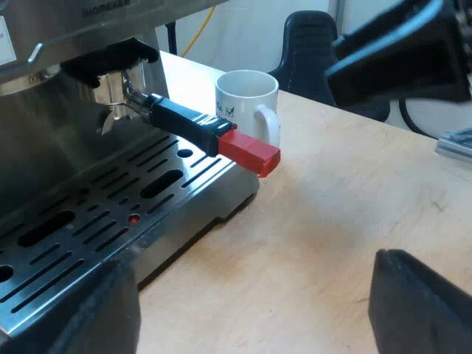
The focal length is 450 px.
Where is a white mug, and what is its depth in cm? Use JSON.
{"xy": [254, 118], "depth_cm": 55.3}
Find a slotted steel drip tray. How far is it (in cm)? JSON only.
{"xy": [138, 206], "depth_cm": 43.6}
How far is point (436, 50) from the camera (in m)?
0.23
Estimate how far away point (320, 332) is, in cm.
39.2
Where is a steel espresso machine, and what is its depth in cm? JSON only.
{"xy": [116, 173], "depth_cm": 47.2}
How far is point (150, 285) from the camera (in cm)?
42.8
